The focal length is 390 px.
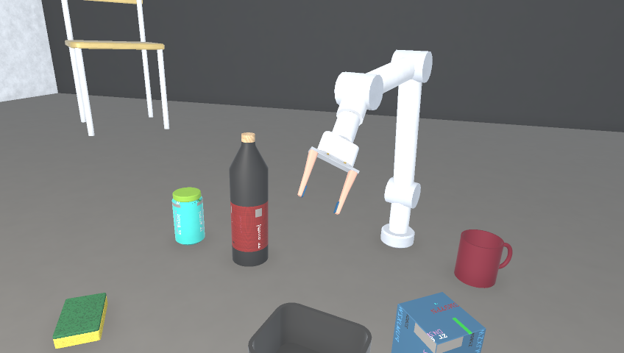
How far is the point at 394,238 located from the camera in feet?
3.342

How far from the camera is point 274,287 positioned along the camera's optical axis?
84.7 cm

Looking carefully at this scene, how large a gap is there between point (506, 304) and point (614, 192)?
1.029 metres

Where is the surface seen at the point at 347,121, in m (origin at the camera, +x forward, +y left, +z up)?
(0.698, -0.064, 0.098)

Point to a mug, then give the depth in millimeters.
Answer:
[480, 259], 853 millimeters

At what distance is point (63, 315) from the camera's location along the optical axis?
27.68 inches

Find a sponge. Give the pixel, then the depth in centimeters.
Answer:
[81,321], 69.1 centimeters

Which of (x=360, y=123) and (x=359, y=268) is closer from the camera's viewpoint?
(x=360, y=123)

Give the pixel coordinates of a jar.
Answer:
(188,215)

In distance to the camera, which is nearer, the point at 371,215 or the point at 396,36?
the point at 371,215

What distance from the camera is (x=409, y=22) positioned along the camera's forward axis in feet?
8.623

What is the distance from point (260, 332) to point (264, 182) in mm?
355

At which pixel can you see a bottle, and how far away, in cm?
[249,204], 86.8 cm

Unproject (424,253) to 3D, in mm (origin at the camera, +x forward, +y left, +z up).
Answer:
(1009, -293, -200)

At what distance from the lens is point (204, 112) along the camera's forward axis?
2.712 meters

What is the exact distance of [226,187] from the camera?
1392 millimetres

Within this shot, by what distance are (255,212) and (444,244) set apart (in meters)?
0.530

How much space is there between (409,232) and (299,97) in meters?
2.065

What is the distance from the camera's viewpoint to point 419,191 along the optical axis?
101.4 cm

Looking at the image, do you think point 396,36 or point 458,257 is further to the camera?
point 396,36

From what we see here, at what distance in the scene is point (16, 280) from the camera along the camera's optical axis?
0.839m
